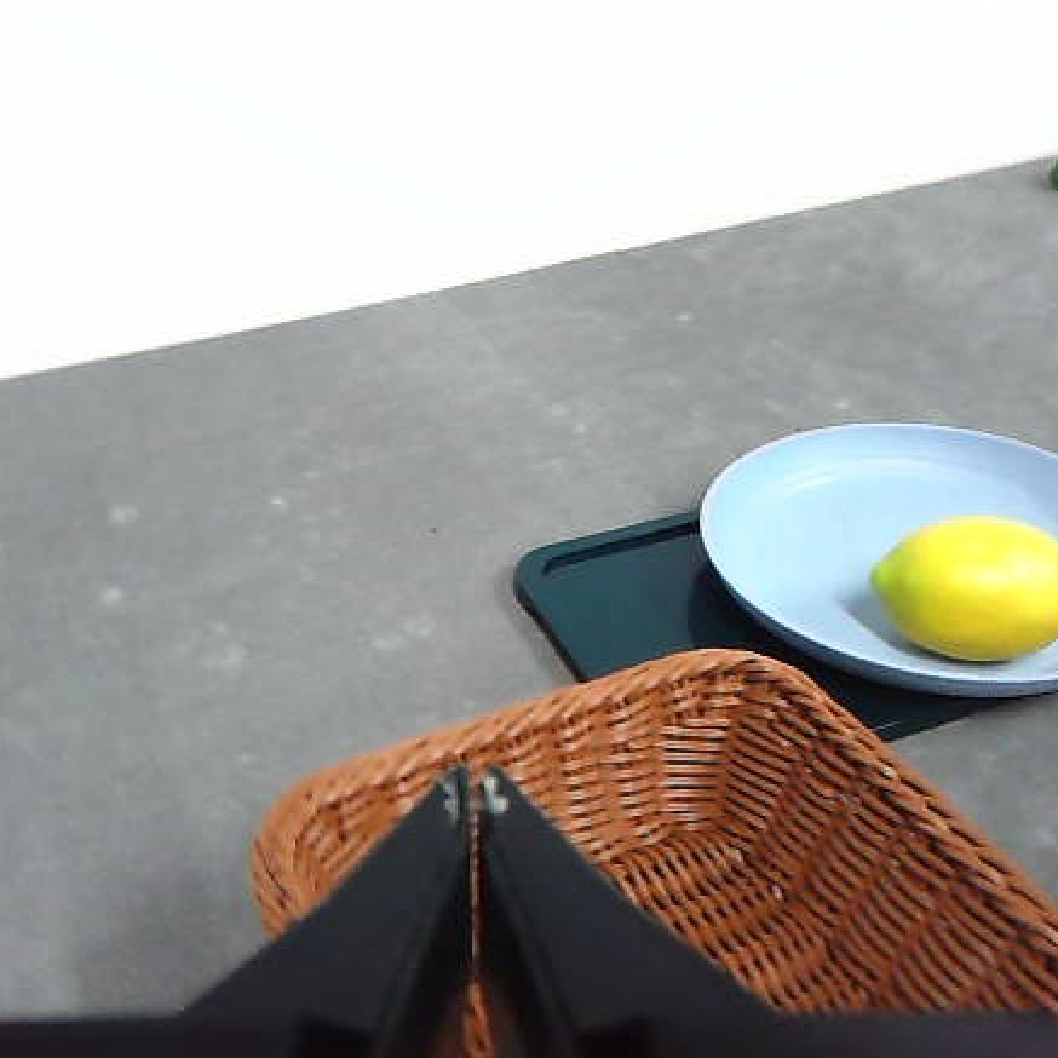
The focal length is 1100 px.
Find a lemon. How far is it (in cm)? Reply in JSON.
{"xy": [974, 587], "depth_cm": 43.8}
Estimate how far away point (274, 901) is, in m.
0.31
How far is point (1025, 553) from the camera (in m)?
0.44
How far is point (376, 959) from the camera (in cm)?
8.6
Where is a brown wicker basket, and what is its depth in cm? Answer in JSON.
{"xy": [715, 785], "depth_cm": 38.9}
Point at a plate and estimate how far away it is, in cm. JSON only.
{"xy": [812, 507], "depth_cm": 56.0}
